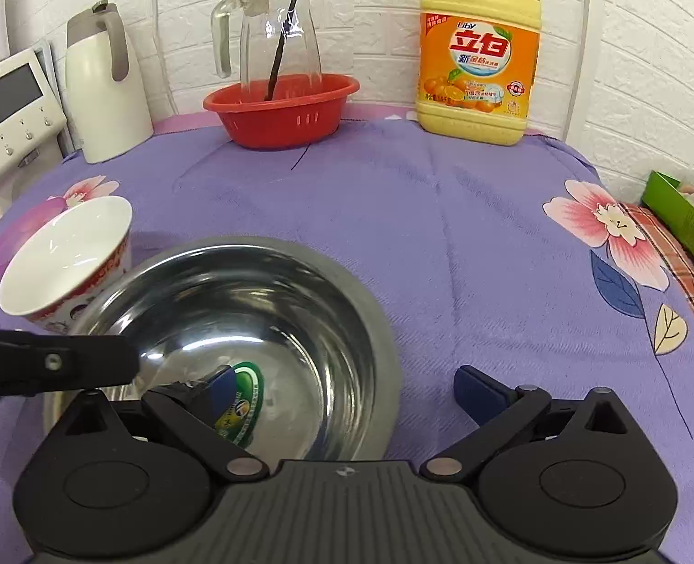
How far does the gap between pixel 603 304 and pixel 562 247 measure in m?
0.057

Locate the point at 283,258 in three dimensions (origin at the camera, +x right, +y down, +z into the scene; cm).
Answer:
(-2.5, -1.0, 13.4)

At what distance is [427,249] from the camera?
0.724 ft

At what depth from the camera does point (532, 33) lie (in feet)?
0.862

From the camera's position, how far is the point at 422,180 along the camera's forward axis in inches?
11.47

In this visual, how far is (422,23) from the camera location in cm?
30.1

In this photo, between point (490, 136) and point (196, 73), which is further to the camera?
point (196, 73)

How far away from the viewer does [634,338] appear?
0.155m

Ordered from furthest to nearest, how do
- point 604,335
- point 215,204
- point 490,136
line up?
point 490,136 > point 215,204 > point 604,335

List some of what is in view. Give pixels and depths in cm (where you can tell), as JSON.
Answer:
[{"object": "glass jug", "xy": [279, 38]}, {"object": "yellow detergent bottle", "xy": [478, 65], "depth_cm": 30.6}, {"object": "white appliance", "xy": [14, 116]}, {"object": "white thermos", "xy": [105, 84], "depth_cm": 33.4}]

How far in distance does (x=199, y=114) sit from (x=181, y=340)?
0.481 meters

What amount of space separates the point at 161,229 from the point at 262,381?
18.2 cm

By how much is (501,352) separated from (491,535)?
13.6 cm

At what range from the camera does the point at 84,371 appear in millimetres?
82

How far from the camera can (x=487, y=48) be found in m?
0.290

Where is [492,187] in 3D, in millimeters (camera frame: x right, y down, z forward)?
(134, -87, 285)

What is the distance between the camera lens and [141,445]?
54 millimetres

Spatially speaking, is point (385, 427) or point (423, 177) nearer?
point (385, 427)
